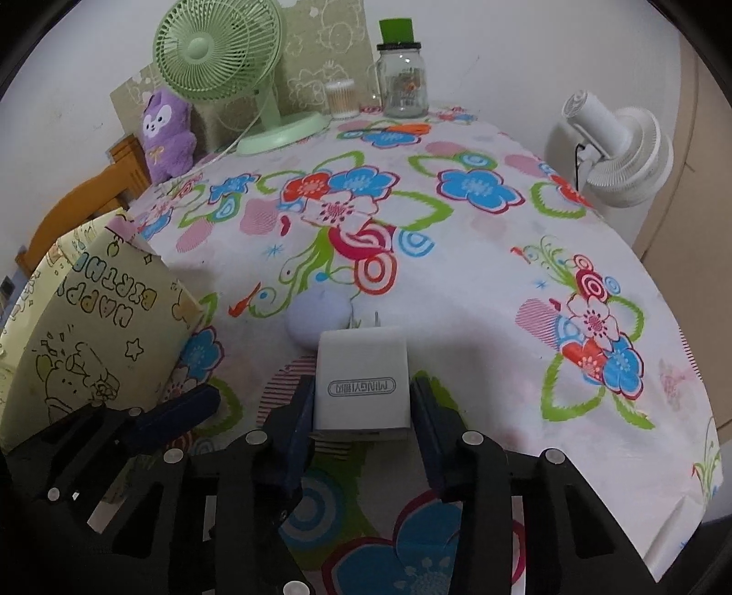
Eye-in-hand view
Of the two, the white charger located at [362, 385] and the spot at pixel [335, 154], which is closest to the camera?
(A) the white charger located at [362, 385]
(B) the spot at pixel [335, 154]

(A) the white charger located at [362, 385]

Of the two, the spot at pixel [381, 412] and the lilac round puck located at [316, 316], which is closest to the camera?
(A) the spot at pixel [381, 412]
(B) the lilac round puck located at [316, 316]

(A) the spot at pixel [381, 412]

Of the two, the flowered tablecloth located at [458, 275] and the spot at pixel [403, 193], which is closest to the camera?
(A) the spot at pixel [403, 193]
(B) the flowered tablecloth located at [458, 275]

(B) the flowered tablecloth located at [458, 275]

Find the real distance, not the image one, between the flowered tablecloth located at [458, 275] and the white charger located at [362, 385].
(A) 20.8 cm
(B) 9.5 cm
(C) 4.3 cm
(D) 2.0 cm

(B) 9.5 cm

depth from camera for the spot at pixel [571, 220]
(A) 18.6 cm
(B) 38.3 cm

(A) 18.6 cm

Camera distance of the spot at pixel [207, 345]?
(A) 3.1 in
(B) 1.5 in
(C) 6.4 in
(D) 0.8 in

(C) 6.4 in

